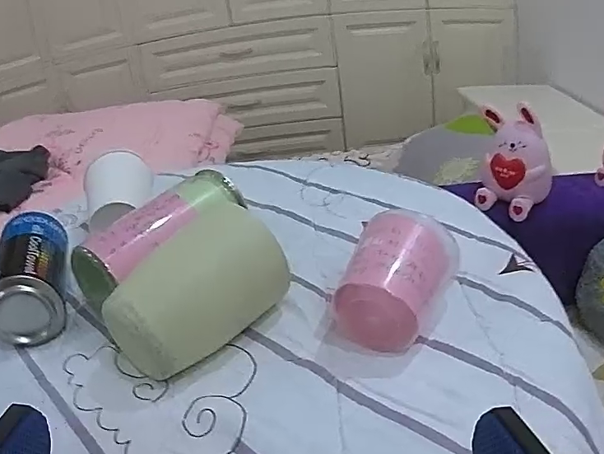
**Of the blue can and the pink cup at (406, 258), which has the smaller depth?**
The pink cup.

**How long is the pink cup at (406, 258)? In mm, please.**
About 87 mm.

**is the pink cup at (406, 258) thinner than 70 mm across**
Yes.

